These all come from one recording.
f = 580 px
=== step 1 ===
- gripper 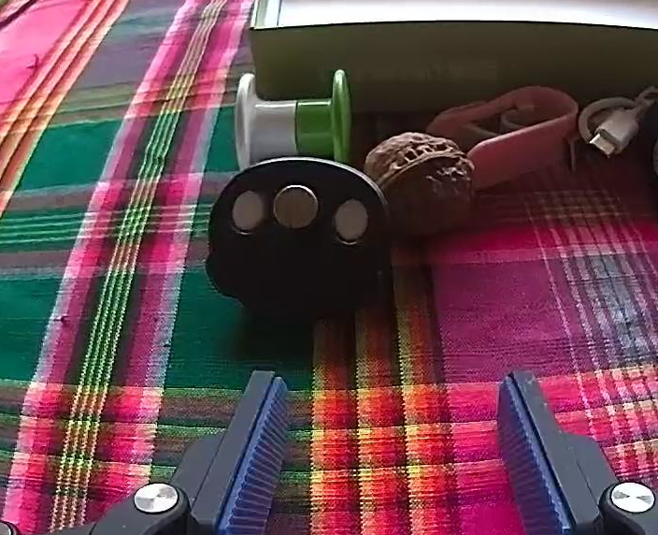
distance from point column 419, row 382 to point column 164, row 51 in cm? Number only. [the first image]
18.8
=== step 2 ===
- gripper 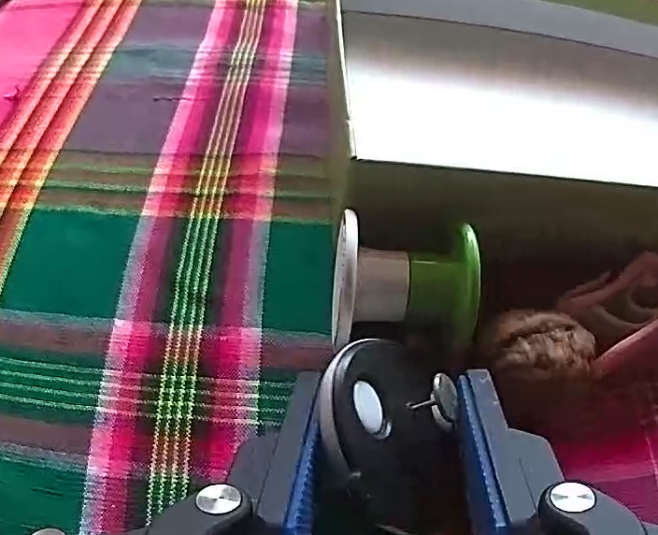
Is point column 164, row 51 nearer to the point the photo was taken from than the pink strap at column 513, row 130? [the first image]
no
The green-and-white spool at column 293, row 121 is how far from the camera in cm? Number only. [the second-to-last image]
15.9
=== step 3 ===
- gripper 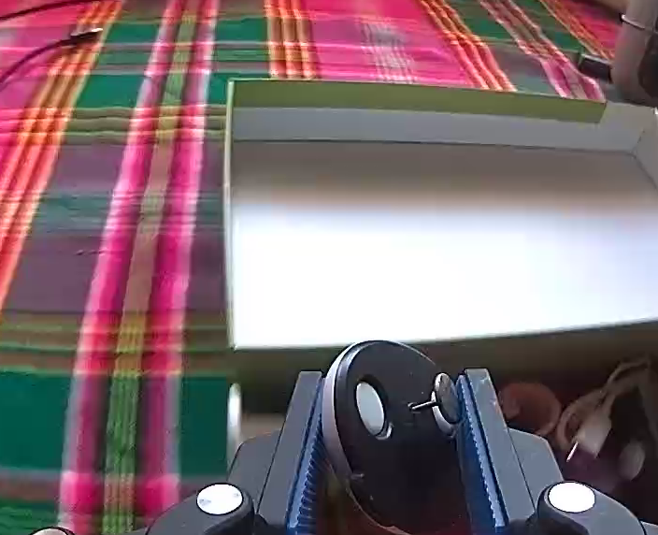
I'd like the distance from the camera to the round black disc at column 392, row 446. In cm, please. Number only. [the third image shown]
10.6
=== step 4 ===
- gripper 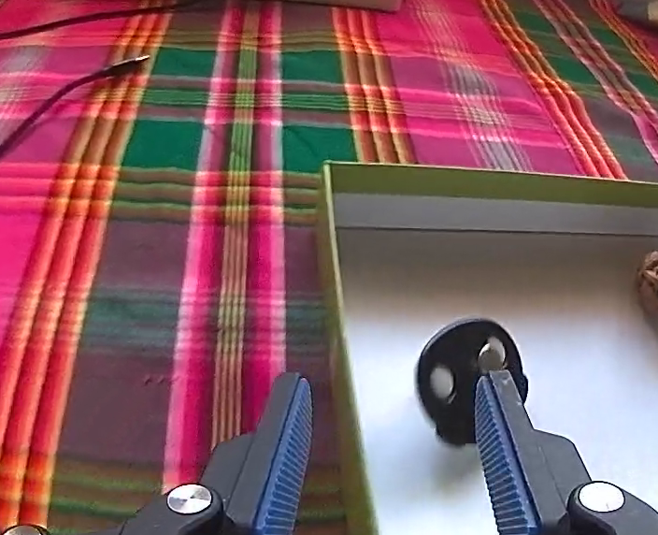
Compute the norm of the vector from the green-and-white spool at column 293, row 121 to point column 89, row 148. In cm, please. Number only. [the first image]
8.7
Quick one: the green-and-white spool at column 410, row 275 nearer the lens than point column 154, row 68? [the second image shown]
yes
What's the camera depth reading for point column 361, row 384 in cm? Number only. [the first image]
13.1
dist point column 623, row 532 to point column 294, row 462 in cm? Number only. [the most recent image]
5.7
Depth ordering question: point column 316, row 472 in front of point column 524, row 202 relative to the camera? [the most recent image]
yes
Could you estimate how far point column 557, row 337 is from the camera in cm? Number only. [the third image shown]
17.4
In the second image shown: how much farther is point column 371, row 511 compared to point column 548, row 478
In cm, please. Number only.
2.2
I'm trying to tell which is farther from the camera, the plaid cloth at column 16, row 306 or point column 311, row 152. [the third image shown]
point column 311, row 152
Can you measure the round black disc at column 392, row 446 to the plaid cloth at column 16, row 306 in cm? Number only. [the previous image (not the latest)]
16.2
